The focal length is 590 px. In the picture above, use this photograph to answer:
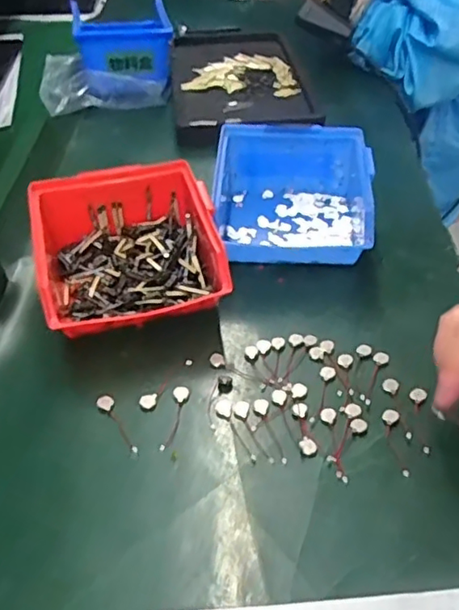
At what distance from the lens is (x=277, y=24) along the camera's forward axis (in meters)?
0.99

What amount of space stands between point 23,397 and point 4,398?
0.037ft

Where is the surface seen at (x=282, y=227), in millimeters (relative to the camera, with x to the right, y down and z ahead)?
(46, -67, 508)

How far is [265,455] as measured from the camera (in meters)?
0.35

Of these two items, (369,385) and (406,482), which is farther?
(369,385)

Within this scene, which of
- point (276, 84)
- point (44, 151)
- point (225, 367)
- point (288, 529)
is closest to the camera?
point (288, 529)

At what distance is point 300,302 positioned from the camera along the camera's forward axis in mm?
447

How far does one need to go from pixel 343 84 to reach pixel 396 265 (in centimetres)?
32.8

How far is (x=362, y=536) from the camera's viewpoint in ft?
1.03

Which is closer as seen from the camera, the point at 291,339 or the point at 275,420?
the point at 275,420

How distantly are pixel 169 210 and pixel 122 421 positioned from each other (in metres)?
0.18

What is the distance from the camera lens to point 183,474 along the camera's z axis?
0.34 m

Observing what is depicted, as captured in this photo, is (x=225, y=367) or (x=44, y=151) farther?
(x=44, y=151)

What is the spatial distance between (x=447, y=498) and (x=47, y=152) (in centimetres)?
48.5

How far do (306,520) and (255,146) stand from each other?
325 mm

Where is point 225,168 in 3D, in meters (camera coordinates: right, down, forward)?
(-0.003, -0.122, 0.530)

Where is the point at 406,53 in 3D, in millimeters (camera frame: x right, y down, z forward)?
(206, -292, 678)

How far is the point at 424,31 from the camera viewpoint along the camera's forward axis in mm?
673

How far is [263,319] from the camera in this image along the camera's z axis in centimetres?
43.1

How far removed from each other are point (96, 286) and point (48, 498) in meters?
0.17

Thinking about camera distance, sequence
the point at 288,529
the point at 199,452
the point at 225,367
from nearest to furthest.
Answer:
the point at 288,529 < the point at 199,452 < the point at 225,367

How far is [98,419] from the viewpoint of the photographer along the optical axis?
376 millimetres

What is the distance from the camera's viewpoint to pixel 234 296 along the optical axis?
17.71 inches
